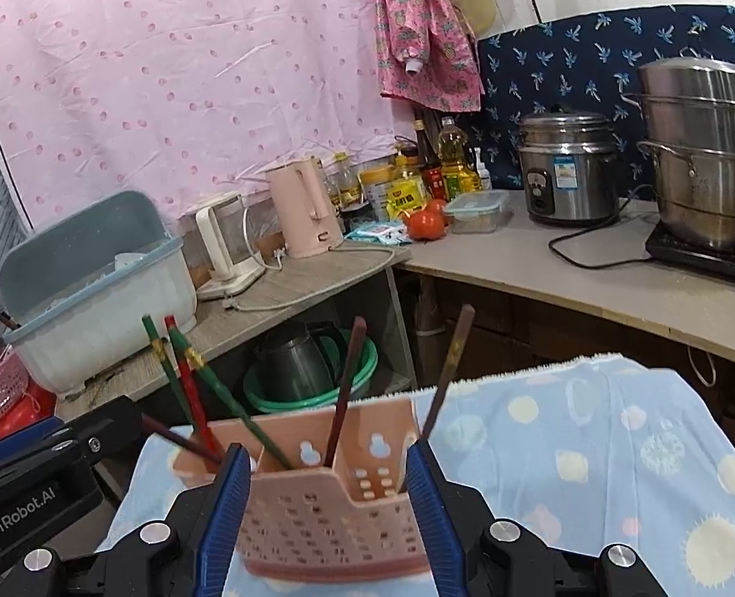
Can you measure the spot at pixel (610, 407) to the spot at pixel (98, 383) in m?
0.835
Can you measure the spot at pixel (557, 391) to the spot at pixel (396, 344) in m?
0.624
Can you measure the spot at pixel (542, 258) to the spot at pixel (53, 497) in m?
0.820
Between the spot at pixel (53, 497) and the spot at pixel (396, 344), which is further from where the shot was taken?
spot at pixel (396, 344)
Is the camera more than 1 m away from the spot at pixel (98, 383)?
Nope
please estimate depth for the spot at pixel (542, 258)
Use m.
0.761
